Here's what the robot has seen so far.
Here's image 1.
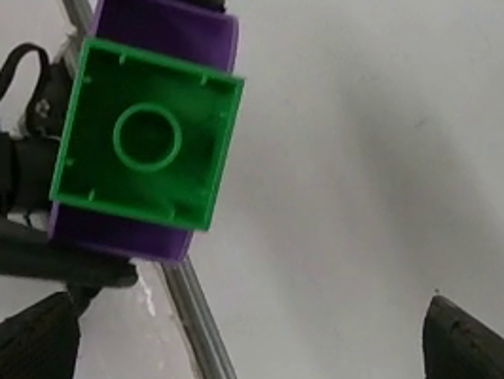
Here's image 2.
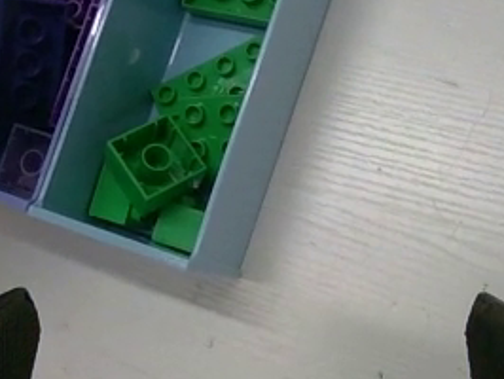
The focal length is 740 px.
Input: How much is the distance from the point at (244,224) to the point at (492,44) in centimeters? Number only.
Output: 14.4
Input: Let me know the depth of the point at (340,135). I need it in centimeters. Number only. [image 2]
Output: 35.9
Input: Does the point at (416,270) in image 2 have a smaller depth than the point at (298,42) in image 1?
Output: Yep.
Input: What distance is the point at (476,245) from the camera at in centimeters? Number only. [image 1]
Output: 35.0
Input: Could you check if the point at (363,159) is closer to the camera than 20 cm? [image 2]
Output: Nope.
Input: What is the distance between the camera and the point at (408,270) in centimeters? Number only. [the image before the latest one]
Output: 38.0
